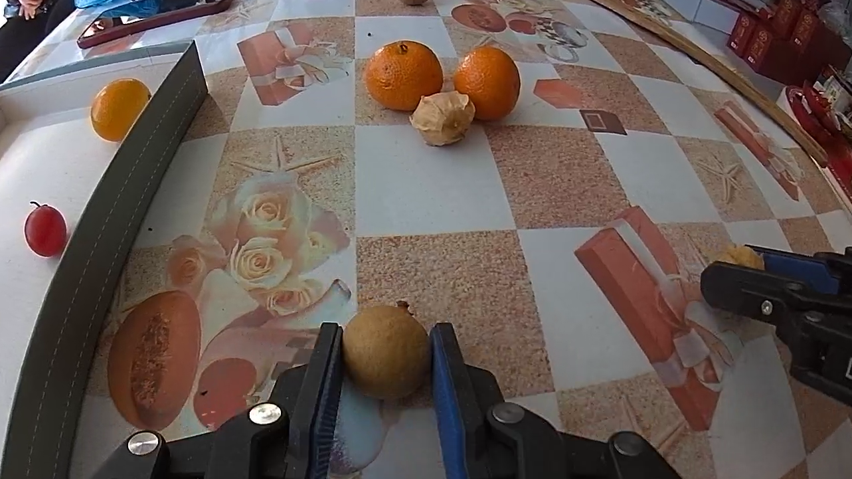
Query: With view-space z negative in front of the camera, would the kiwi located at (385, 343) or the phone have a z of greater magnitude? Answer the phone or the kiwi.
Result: the phone
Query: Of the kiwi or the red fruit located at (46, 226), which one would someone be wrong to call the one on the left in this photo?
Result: the kiwi
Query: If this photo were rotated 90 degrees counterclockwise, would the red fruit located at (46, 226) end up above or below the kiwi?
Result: below
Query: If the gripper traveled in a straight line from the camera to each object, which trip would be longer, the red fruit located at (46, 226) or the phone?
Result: the phone
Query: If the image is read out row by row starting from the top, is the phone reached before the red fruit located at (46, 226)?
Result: yes
